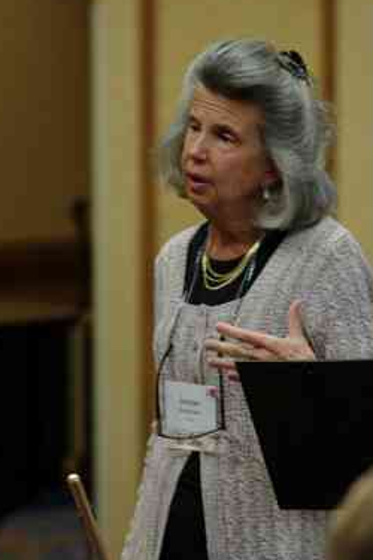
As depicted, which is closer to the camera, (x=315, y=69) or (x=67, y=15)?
(x=315, y=69)

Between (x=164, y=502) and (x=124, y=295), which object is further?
(x=124, y=295)

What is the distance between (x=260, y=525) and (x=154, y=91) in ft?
15.9

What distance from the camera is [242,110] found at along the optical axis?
5.17 m

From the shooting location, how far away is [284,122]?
17.0 feet

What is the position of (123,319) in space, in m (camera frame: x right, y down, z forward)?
(-0.16, 0.10, 9.90)

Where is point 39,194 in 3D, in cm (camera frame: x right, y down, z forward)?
(-64, -37, 1665)

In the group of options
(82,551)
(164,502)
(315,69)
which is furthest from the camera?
(82,551)

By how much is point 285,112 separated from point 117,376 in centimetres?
481

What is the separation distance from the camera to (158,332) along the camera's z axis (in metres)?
5.29

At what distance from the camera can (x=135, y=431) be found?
9949mm

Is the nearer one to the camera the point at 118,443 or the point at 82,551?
the point at 118,443

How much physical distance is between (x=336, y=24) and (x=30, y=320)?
108 cm

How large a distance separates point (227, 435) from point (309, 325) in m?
0.19

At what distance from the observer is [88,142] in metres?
16.9

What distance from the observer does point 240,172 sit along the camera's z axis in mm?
5144

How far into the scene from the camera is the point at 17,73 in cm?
1644

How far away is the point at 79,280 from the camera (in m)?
16.9

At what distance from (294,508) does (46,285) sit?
12.3 m

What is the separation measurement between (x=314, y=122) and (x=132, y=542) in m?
0.64

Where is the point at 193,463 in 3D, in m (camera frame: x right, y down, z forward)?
(0.01, 0.25, 5.14)

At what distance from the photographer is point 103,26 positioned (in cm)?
983

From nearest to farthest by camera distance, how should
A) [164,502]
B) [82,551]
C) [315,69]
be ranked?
[164,502] < [315,69] < [82,551]
